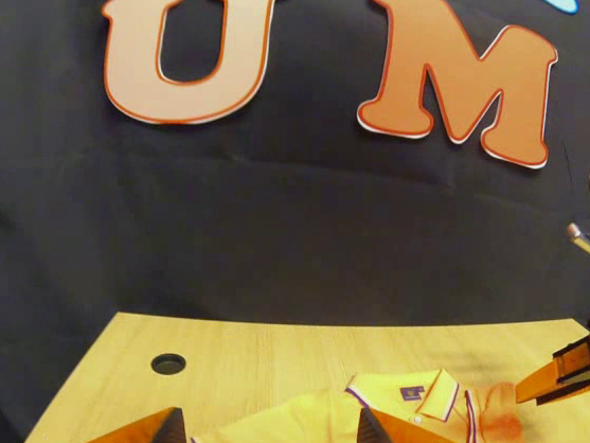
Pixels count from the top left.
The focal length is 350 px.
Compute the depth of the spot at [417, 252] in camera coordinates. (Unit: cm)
I'd say 59.7 cm.

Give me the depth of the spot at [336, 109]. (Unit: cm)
That's 50.3 cm.

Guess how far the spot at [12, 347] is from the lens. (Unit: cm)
About 48.5 cm.

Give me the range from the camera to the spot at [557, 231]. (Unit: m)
Its depth is about 0.575 m.

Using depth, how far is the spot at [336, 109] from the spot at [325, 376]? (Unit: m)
Around 0.466 m.

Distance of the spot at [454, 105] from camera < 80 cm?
yes

